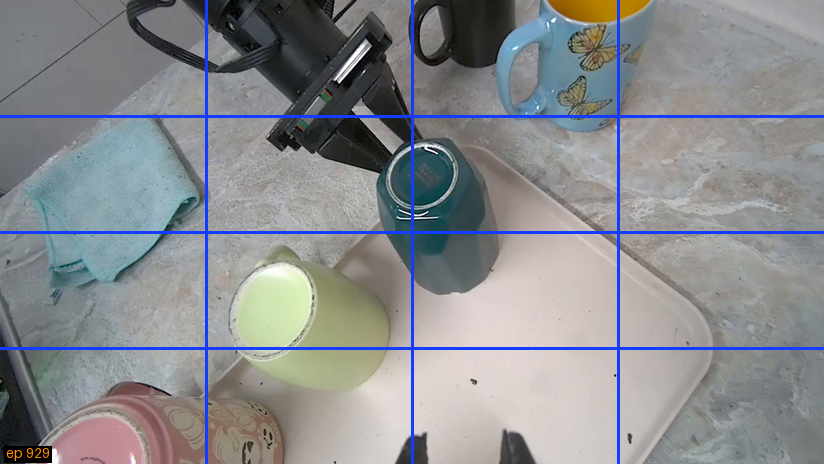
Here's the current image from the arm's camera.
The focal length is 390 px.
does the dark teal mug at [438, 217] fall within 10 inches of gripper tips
yes
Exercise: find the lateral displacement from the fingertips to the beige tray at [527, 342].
right 2.1 inches
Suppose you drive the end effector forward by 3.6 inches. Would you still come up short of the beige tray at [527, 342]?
yes
